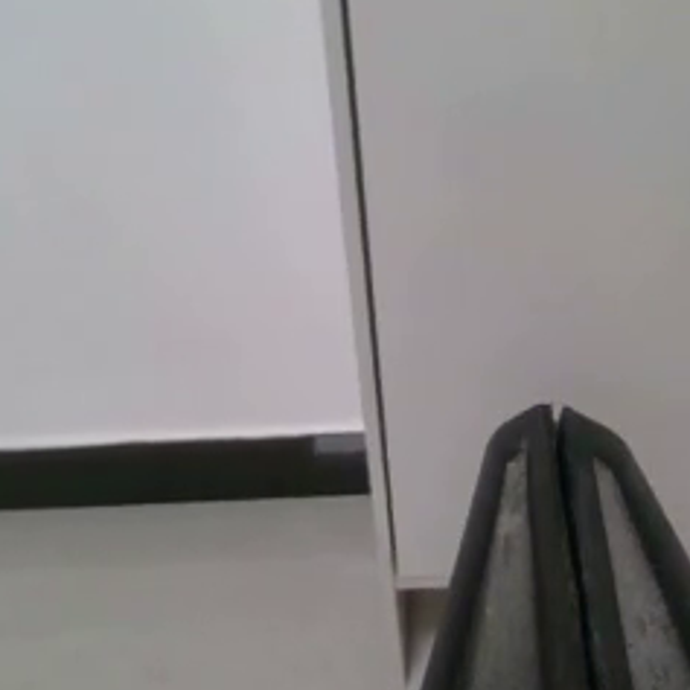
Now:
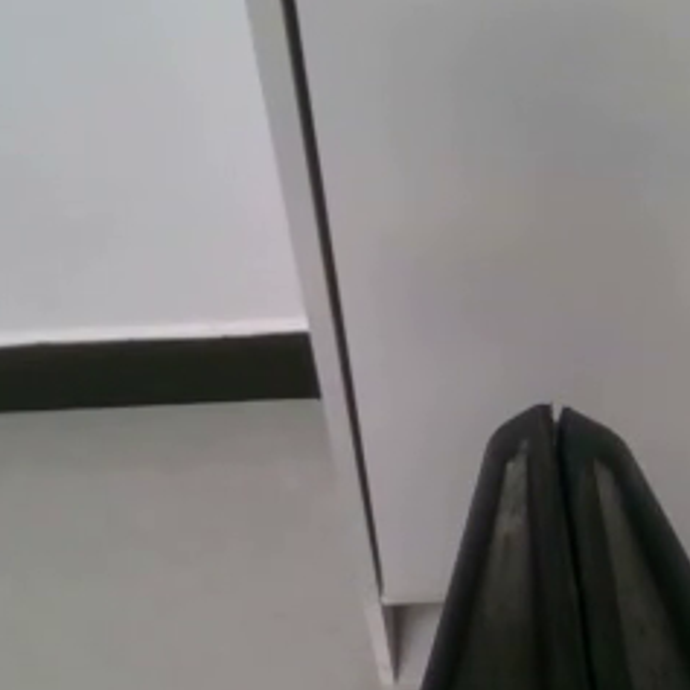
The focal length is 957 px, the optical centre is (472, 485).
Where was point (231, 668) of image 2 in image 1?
[272, 686]
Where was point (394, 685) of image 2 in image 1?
out of view
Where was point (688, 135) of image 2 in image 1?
[591, 194]
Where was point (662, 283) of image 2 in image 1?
[586, 298]
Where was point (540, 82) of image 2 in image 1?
[500, 160]
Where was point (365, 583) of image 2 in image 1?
[388, 569]
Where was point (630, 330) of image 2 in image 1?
[569, 335]
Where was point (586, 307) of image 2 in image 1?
[539, 315]
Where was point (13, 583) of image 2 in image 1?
[94, 626]
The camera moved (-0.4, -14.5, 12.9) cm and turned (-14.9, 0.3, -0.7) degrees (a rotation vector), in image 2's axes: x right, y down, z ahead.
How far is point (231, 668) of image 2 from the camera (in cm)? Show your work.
Match in image 1: (272, 686)
Lens distortion: small
Without the rotation = (272, 686) rotated by (14.9, -0.3, 0.7) degrees = (270, 432)
Parallax in y = 432 − 668 = -236 px
Pixels from centre = 432 − 485 = -53 px
Depth = (focal length × move down − pixels from centre × move ahead) / parallax = (957 × (-14.5) − (-53) × 12.9) / (-236) = (-13876.5 − (-683.7)) / (-236) = -13192.8 / (-236) = 55.9 cm
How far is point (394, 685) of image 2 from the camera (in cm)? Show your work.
Match in image 1: out of view, so can't triangulate
Estimated depth ≈ 53.8 cm
